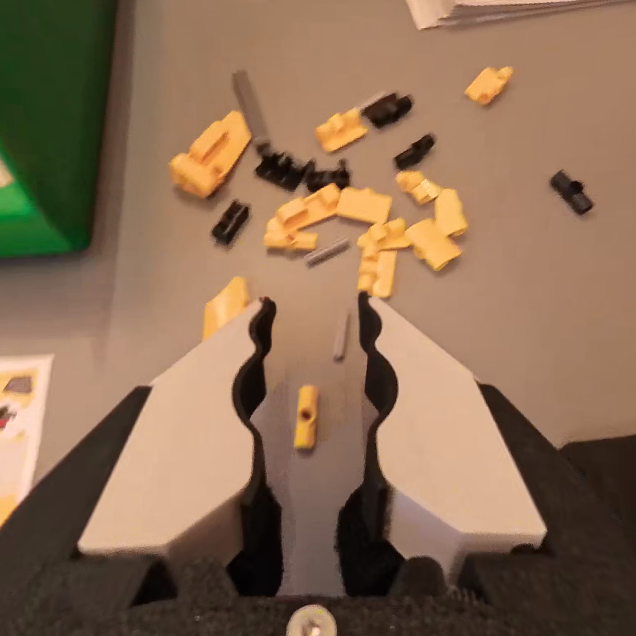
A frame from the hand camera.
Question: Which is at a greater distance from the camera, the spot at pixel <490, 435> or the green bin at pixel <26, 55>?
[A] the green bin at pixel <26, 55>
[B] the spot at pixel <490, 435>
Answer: A

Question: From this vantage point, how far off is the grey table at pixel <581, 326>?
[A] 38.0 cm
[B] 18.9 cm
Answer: B

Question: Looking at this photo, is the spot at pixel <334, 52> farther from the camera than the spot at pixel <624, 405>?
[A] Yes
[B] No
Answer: A

